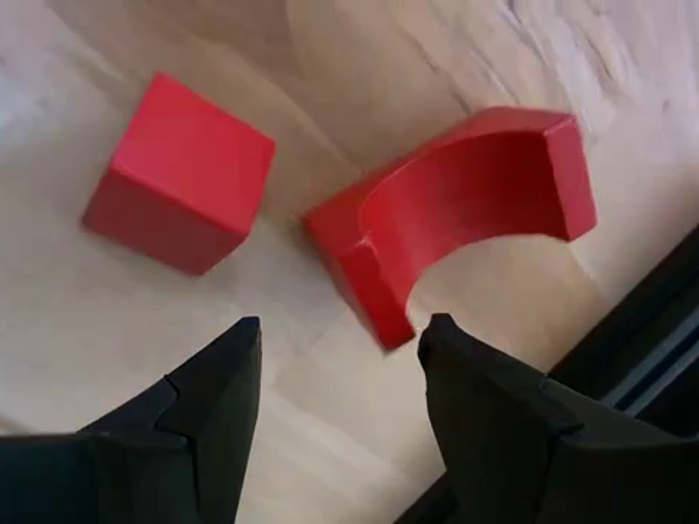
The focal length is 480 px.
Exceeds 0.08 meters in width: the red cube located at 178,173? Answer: Nope.
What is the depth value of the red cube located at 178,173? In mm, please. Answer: 97
